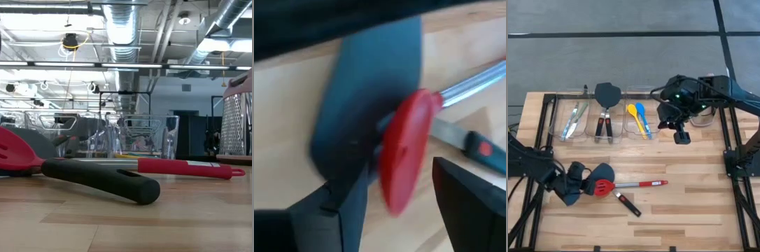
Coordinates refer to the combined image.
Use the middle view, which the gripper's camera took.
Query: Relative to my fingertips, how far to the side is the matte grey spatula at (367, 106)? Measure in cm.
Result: Probably 2.1 cm left.
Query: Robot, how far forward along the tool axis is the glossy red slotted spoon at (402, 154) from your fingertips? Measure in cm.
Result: Close to 0.8 cm.
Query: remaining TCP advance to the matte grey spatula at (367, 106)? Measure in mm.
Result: Estimated 64 mm.
